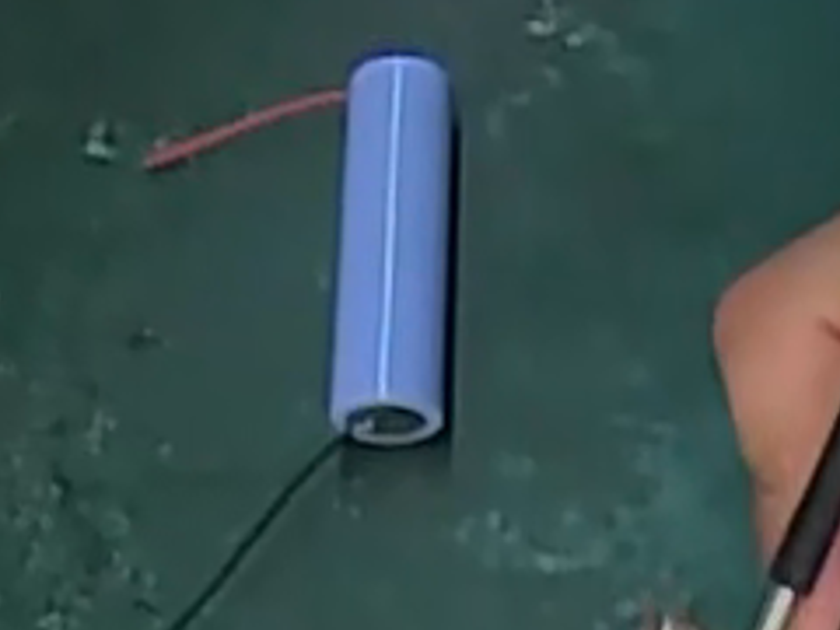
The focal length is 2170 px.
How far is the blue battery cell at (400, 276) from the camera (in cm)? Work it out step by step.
Edge pixels: (400, 54), (386, 449)
Physical size: about 6.4 cm
Apparent size = sqrt((400 - 386)^2 + (449 - 54)^2) = 395 px
Distance from the camera = focal length * physical size / apparent size = 2170 * 6.4 / 395 = 35.2 cm
